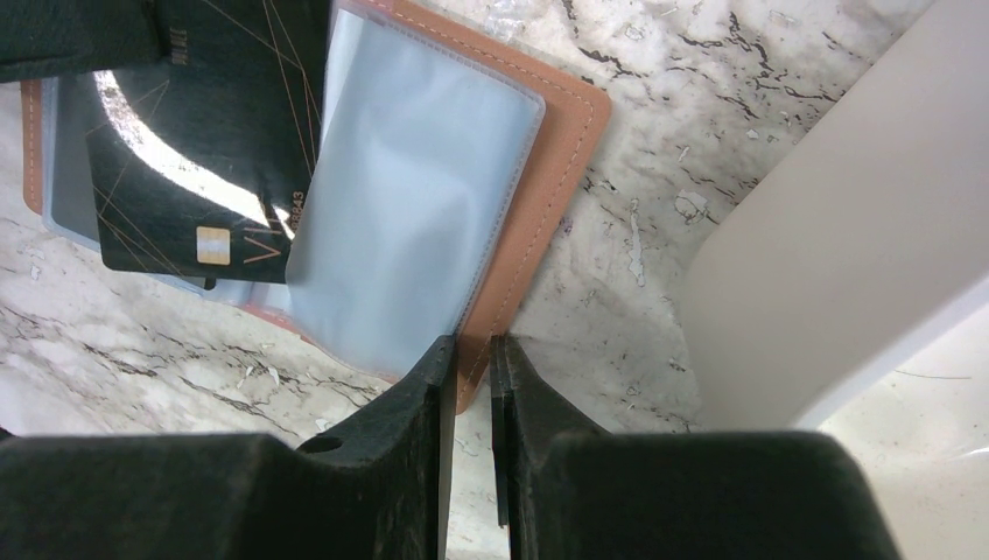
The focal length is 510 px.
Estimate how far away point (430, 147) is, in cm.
12.9
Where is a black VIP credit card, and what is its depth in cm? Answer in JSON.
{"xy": [204, 117], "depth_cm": 12.8}
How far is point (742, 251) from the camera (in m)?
0.100
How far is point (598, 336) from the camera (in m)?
0.145
